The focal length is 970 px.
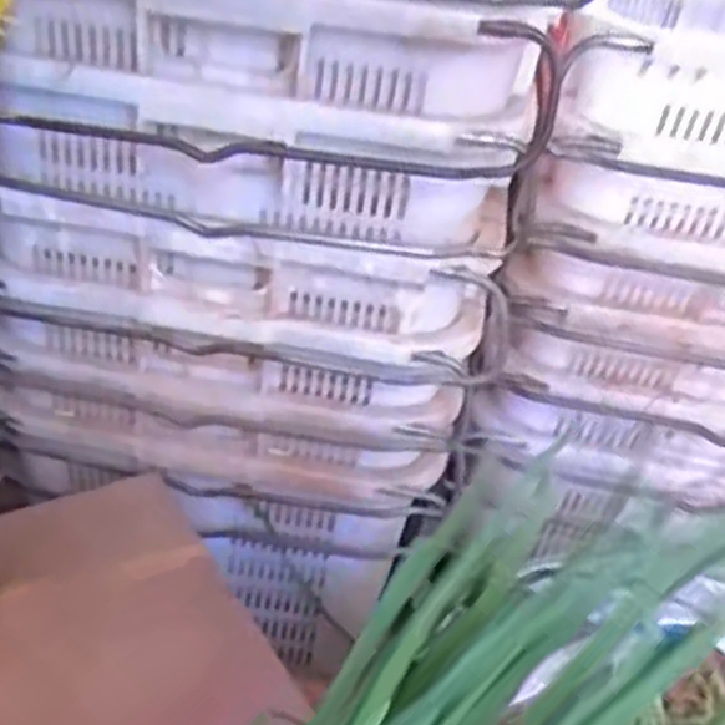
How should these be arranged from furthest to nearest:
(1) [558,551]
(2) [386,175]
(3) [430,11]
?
(1) [558,551]
(2) [386,175]
(3) [430,11]

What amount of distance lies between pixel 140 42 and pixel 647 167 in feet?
1.38

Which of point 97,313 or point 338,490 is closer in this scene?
point 97,313

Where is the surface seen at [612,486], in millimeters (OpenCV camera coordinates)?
(253, 130, 1018)

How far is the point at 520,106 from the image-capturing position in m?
0.80

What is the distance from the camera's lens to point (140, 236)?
788 millimetres

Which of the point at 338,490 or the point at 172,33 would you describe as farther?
the point at 338,490

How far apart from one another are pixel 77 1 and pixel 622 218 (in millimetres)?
477

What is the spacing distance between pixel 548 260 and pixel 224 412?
1.070 ft

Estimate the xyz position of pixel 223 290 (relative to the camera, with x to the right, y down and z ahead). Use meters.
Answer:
(-0.118, -0.059, 0.824)

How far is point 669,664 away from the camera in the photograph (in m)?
0.82

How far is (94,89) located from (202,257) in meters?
0.15

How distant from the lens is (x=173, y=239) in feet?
2.62

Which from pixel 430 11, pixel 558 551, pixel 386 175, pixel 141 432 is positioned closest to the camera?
pixel 430 11

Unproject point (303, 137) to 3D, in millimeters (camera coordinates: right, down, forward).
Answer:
(-46, -164, 746)

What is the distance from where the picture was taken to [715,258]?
0.88 m

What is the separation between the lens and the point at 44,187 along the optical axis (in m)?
0.78

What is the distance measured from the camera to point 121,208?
793 mm

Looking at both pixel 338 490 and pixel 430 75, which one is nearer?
pixel 430 75

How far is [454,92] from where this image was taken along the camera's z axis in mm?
757

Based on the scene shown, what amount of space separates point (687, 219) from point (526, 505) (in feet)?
1.06

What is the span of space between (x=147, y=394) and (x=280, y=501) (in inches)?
6.69

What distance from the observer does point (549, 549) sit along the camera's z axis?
3.393ft
